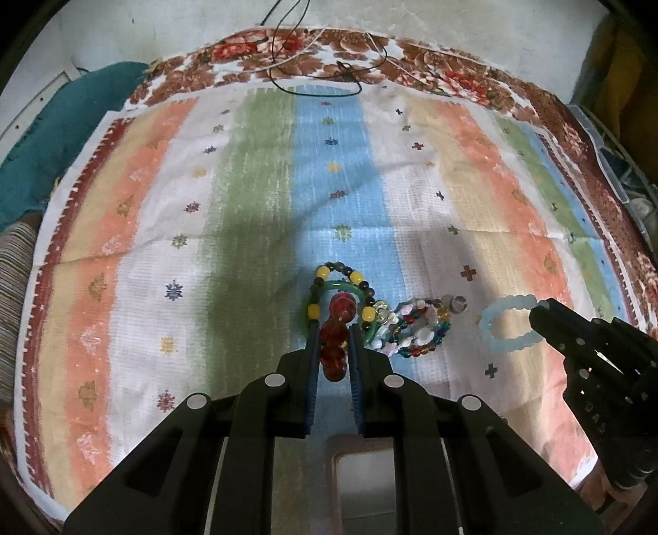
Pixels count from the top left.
Prompt: Of pixel column 471, row 381 and pixel column 399, row 229, which has the smaller depth?
[1] pixel column 471, row 381
[2] pixel column 399, row 229
Response: [1] pixel column 471, row 381

Prompt: Determine whether pixel column 262, row 368 or pixel column 322, row 247 is closer to the camera.
[1] pixel column 262, row 368
[2] pixel column 322, row 247
Response: [1] pixel column 262, row 368

Prompt: 50 centimeters: is pixel column 357, row 166 farther than that from the camera?
[1] Yes
[2] No
Response: [2] No

Prompt: Distance from camera: which is greater, pixel column 392, row 122 or pixel column 493, row 238?
[1] pixel column 493, row 238
[2] pixel column 392, row 122
Response: [2] pixel column 392, row 122

Prompt: What's the length of the vector from pixel column 357, row 166 to pixel column 322, row 247?
[1] 4.7 centimeters
[2] 25.1 centimeters
[3] 8.2 centimeters
[4] 14.4 centimeters
Response: [4] 14.4 centimeters

